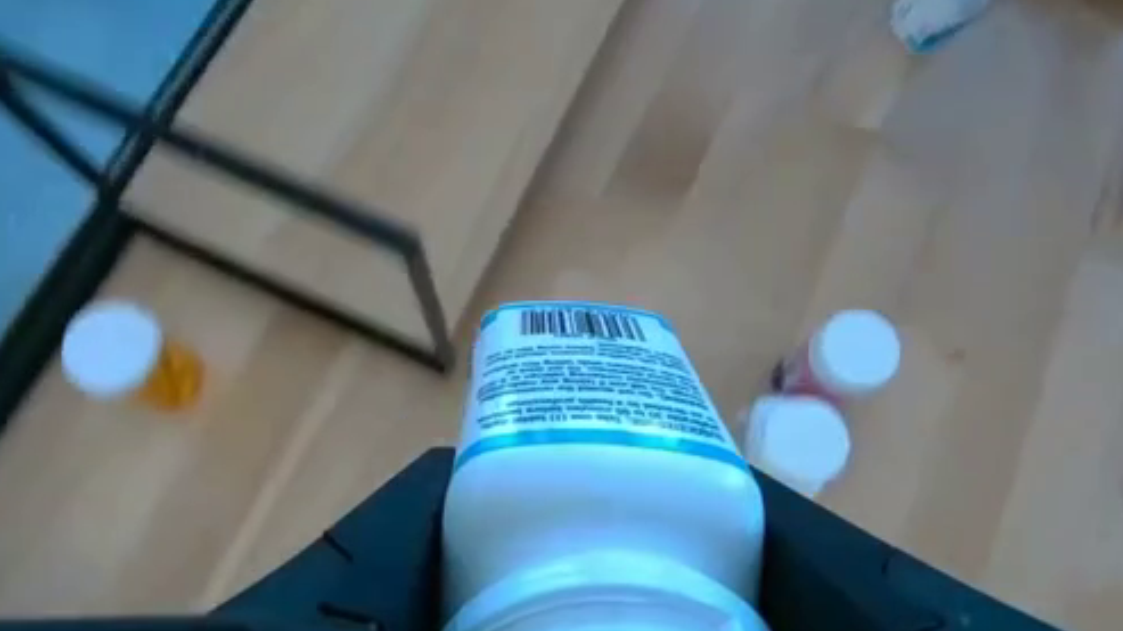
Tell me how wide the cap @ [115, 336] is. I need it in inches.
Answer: 1.8in
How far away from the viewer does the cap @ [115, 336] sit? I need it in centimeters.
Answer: 35.8cm
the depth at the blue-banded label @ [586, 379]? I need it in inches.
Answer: 4.0in
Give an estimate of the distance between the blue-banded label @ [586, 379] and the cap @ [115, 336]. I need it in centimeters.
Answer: 33.0cm
